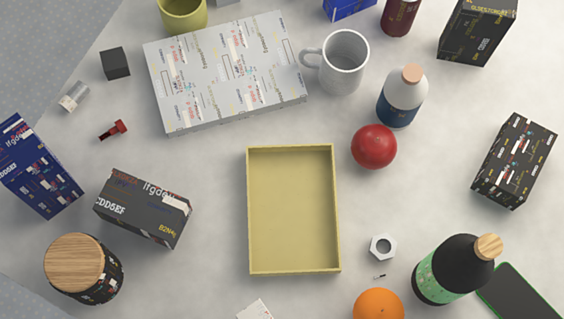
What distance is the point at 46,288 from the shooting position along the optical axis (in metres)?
1.172

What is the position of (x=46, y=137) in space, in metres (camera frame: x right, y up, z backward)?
(-0.378, 0.035, -1.242)

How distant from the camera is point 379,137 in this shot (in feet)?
3.886

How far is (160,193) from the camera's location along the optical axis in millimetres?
1150

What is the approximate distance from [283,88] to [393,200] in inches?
9.86

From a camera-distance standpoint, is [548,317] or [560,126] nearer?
[548,317]

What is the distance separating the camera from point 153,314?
1165mm

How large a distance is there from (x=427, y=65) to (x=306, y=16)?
0.727 feet

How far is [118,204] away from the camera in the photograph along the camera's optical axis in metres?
1.143

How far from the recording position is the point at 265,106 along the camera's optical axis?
48.65 inches

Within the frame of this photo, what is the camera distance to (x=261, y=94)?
1.242 meters

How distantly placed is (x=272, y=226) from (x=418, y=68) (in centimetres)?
33.0

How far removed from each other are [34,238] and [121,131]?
0.213 meters

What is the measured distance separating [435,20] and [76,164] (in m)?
0.646

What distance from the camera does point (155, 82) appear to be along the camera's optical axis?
1.243 metres

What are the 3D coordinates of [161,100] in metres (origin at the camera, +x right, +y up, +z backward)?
(-0.192, 0.094, -1.234)

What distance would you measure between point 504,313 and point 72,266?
0.638 metres

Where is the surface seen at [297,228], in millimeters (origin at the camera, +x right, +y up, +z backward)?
(24, -108, -1205)

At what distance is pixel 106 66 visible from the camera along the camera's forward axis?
1240 mm

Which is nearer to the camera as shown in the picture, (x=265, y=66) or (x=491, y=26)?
(x=491, y=26)
